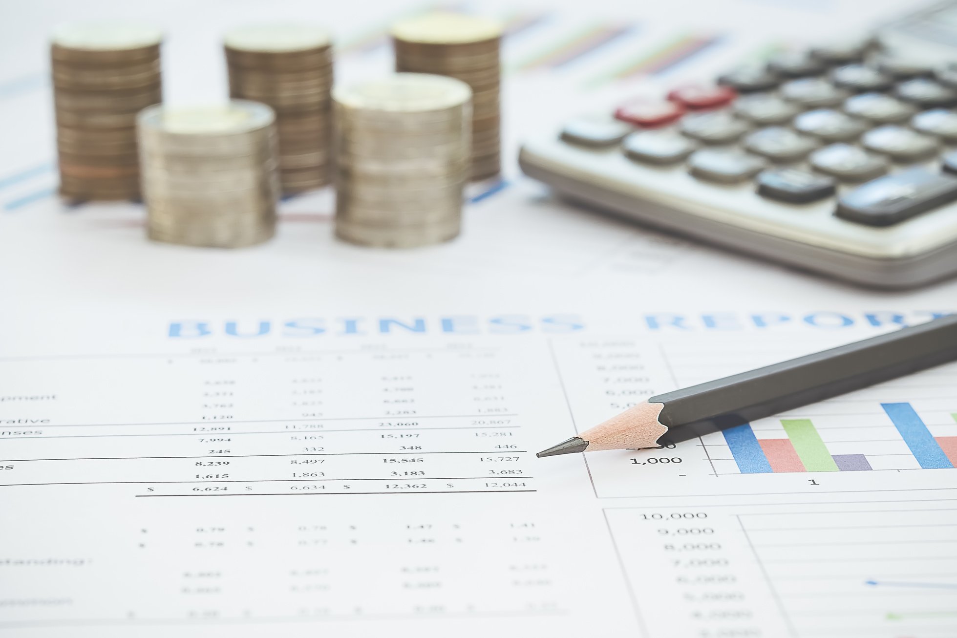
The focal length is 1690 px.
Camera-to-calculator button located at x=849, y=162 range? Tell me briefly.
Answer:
The calculator button located at x=849, y=162 sits about 284 mm away.
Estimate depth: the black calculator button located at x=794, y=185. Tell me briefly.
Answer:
276 mm, roughly.
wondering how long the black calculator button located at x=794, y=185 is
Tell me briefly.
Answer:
Approximately 13 mm.
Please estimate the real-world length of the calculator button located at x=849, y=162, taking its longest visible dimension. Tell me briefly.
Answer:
around 13 mm
